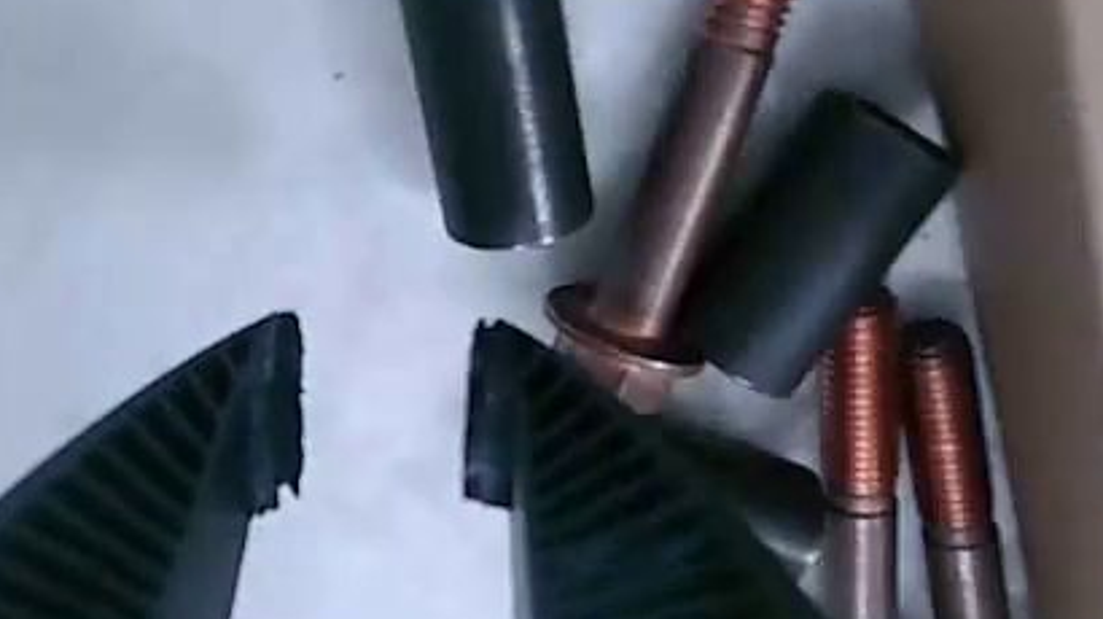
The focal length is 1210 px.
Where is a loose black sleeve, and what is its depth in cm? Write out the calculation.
Pixel: (490, 84)
Edge pixels: (420, 99), (571, 73)
Size in the image = √((571 - 420)² + (99 - 73)²) = 153 px
Actual size ≈ 1.7 cm
Distance = focal length · actual size / size in the image = 1210 · 1.7 / 153 = 13.4 cm
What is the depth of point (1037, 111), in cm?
11.8
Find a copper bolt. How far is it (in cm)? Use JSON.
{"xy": [706, 100], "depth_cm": 14.4}
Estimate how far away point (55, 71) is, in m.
0.143
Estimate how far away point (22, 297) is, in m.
0.154
